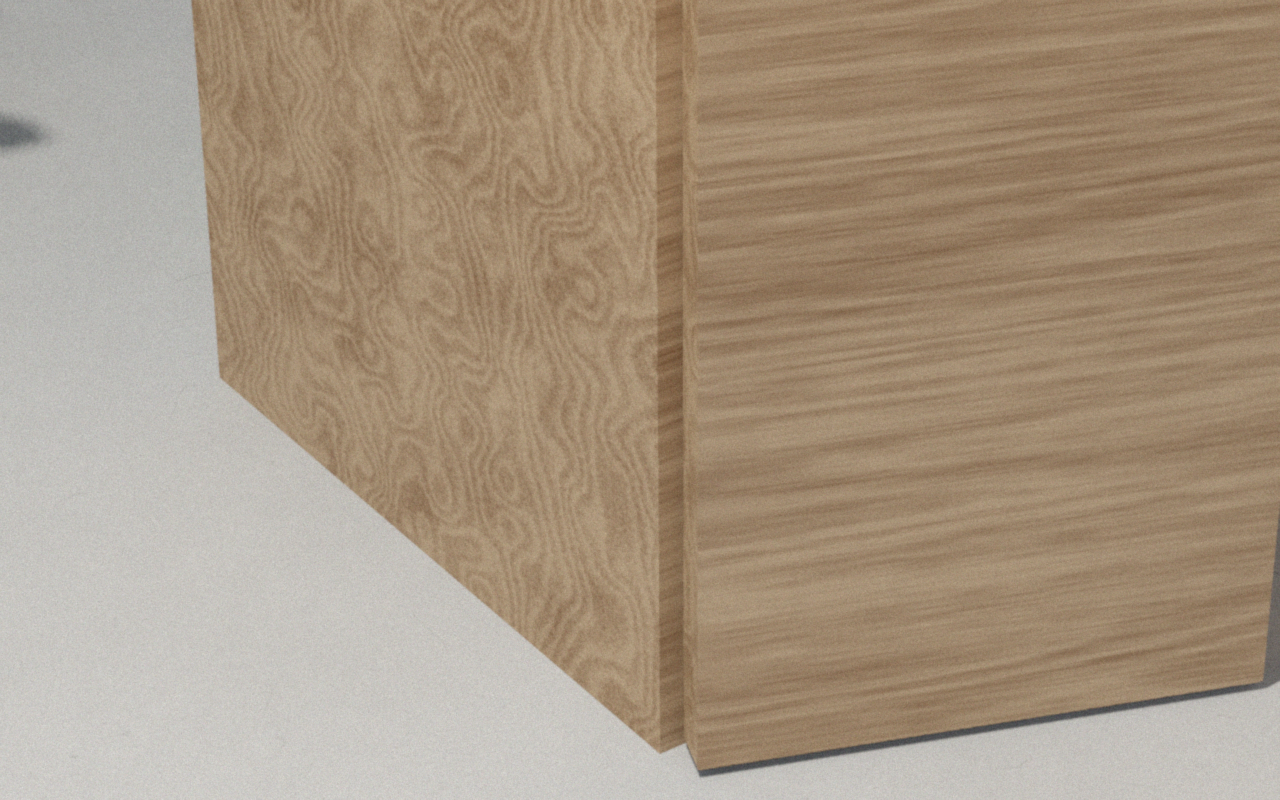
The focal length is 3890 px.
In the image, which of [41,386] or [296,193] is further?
[41,386]

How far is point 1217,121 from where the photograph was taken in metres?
0.898

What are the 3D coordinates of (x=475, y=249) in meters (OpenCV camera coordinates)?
(-0.041, -0.037, 0.968)

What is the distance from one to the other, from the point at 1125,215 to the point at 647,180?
0.113 meters

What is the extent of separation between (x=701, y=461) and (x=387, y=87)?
5.49 inches

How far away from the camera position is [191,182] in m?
1.225

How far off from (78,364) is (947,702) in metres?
0.302

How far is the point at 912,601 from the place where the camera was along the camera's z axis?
94.8cm

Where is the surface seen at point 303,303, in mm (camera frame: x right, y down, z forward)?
(-92, -26, 1061)

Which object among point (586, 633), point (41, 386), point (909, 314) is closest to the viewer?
point (909, 314)

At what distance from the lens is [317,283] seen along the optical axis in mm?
1050

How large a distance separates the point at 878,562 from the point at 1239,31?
155 mm

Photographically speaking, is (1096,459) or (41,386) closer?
(1096,459)

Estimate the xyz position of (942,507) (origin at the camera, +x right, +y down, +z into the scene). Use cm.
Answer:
(7.3, 2.6, 93.6)

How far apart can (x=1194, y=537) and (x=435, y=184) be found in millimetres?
208

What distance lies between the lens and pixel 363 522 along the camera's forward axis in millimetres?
1059

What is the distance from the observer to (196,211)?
1.209m

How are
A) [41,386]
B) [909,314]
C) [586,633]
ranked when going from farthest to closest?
[41,386] → [586,633] → [909,314]

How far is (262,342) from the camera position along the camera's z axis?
3.581ft

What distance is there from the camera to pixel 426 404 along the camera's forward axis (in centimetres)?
101.8

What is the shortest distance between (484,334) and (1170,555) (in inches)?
7.06

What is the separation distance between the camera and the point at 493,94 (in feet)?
3.069
